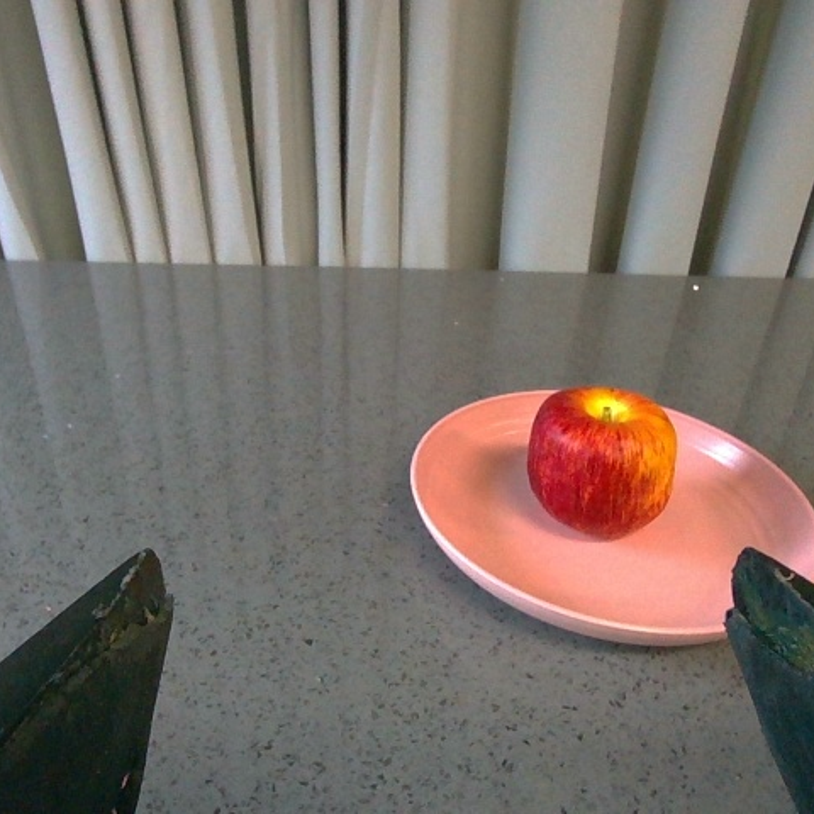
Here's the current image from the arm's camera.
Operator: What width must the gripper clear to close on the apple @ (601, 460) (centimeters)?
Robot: Approx. 6.6 centimeters.
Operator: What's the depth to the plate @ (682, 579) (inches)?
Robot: Approx. 12.3 inches.
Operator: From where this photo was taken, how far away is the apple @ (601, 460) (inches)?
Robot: Approx. 11.9 inches.
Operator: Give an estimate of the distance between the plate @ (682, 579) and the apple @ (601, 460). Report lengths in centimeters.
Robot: Approx. 7.1 centimeters.
